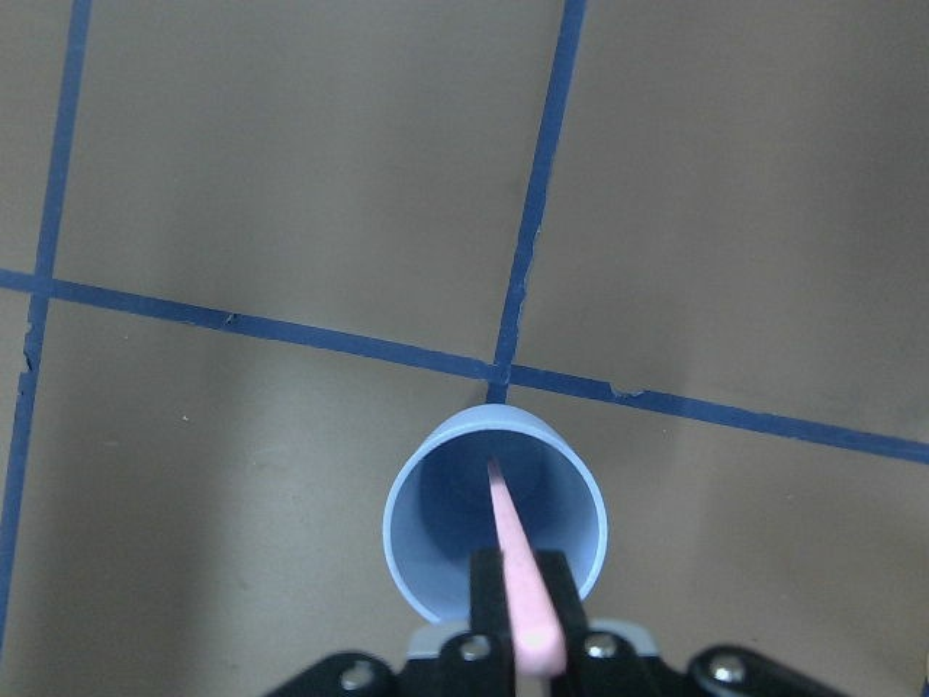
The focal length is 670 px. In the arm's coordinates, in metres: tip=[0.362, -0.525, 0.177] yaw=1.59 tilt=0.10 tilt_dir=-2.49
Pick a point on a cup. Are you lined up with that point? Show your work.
Cup: pixel (546, 465)
Where the gripper would land: (514, 462)
Error right in the picture ≈ 0.015 m
Error up in the picture ≈ 0.000 m
Picture right, in the arm's axes = (cos(yaw), sin(yaw)) = (cos(1.59), sin(1.59)) = (-0.019, 1.000)
Picture up, in the arm's axes = (-sin(yaw), cos(yaw)) = (-1.000, -0.019)
Move = error right × picture right + error up × picture up = 0.015 × (-0.019, 1.000) + 0.000 × (-1.000, -0.019) = (0.000, 0.015) m
Target = tip + move = (0.362, -0.525) + (0.000, 0.015) = (0.362, -0.510) m
Length of the move = √(0.000² + 0.015²) = 0.015 m
Lined up (within 0.02 m)? 0.015 < 0.02, so yes
